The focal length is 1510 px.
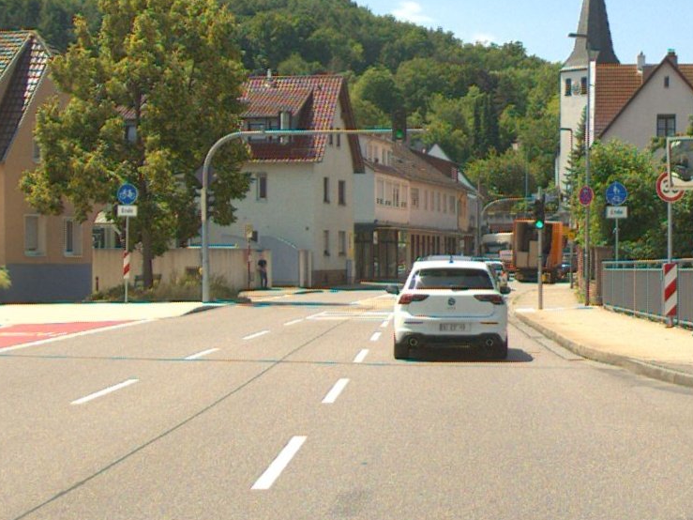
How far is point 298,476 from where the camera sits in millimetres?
10793

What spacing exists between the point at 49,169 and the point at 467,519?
42.7 metres

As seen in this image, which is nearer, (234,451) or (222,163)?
(234,451)

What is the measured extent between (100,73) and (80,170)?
4.66 metres

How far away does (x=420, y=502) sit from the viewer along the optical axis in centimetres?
969

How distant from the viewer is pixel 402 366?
69.6ft

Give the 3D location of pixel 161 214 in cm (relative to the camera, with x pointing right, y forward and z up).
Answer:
(-628, 5306, 149)

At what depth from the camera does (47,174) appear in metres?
50.4

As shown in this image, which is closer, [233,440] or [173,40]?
[233,440]

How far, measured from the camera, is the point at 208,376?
1982 centimetres

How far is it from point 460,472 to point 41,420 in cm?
539

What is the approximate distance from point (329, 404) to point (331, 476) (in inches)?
199

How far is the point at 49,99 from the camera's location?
2298 inches

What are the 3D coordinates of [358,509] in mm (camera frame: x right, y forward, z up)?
(80, 9563, -1494)

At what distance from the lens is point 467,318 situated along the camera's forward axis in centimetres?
2220

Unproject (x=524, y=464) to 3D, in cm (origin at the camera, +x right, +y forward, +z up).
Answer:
(135, 1141, -148)

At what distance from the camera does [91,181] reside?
5041cm

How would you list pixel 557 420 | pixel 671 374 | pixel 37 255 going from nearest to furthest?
pixel 557 420, pixel 671 374, pixel 37 255

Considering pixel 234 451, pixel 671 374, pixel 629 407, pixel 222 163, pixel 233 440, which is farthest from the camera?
pixel 222 163

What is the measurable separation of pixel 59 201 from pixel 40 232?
5286 mm

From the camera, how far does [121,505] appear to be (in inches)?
383

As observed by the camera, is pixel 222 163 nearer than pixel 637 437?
No

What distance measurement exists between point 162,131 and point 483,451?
3998 cm
